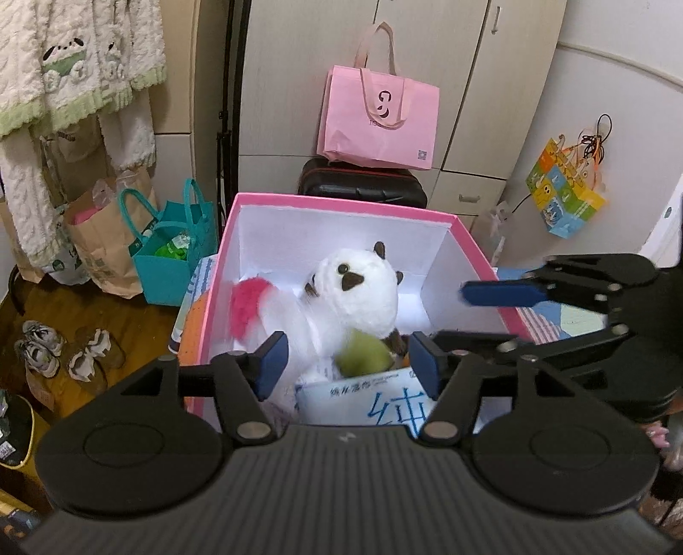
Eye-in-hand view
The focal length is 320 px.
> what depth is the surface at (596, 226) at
73.4 cm
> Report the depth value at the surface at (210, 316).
16.3 cm
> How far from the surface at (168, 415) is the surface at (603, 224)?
104.4 cm
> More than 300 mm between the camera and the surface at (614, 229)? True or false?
true
